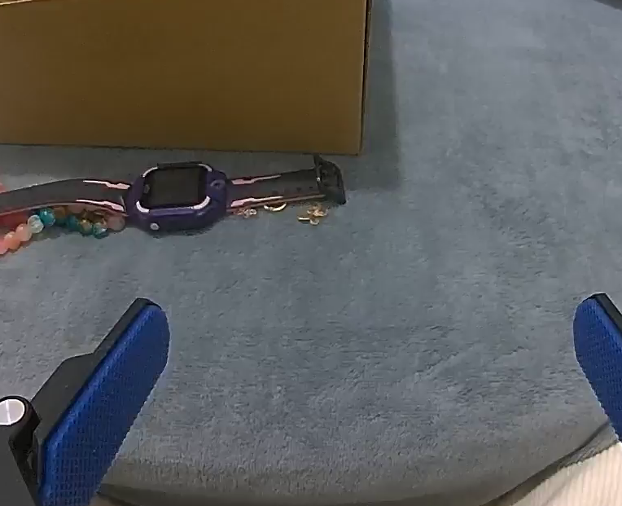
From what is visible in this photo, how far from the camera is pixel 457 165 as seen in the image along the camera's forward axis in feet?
0.911

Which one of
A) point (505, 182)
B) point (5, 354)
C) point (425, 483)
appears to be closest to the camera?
point (425, 483)

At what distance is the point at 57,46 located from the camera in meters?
0.236

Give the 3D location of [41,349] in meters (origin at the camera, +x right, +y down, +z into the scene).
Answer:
(-0.133, 0.052, 0.220)

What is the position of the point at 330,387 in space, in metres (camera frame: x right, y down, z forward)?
(0.007, 0.056, 0.206)

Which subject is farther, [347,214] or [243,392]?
[347,214]

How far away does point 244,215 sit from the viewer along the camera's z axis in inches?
10.31

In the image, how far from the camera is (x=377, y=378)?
0.678 feet

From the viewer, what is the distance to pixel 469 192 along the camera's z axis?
26.4 cm

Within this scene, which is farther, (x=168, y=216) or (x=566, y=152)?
(x=566, y=152)

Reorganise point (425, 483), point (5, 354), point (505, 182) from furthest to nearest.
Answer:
point (505, 182) → point (5, 354) → point (425, 483)

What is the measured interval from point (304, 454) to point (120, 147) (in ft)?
0.701

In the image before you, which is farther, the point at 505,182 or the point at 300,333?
the point at 505,182

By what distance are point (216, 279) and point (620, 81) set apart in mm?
330

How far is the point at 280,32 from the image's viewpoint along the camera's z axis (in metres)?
0.221

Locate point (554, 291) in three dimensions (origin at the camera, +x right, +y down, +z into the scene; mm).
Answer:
(115, 22, 222)

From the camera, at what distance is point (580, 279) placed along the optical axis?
224 mm

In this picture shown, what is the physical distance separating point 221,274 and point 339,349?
0.069m

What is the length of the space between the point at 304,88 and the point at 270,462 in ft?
0.586

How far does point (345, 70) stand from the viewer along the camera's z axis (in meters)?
0.237

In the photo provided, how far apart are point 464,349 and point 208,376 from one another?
111mm

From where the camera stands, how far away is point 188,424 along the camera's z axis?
0.201m

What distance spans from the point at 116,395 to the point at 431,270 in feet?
0.579
